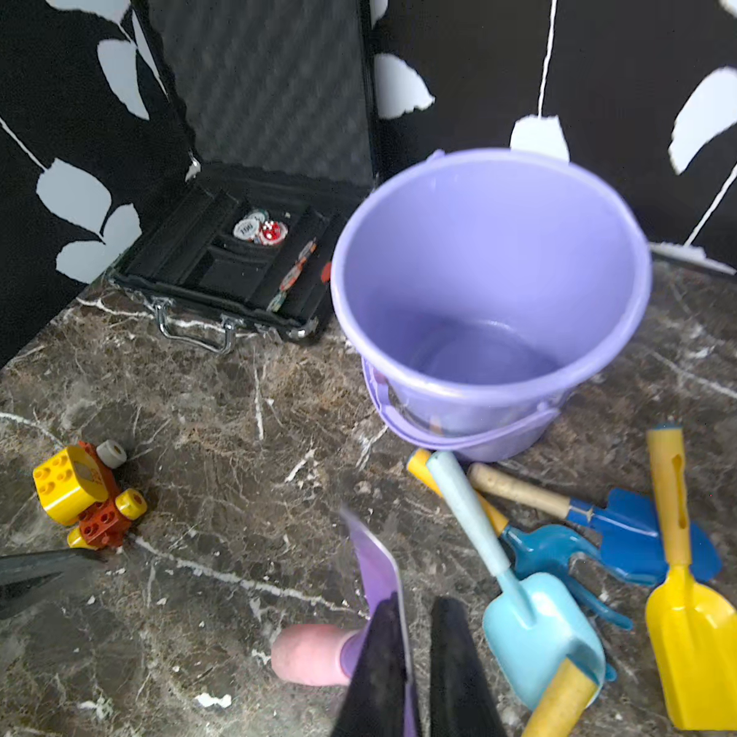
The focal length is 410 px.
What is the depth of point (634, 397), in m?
0.411
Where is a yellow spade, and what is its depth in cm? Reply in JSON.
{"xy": [704, 637], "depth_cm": 31.2}
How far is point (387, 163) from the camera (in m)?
0.617
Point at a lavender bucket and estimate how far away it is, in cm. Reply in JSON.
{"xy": [466, 255], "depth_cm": 39.4}
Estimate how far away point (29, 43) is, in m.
0.478
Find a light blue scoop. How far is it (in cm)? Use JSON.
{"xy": [538, 624], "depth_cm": 32.6}
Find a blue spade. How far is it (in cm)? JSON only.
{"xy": [627, 537], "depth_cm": 34.6}
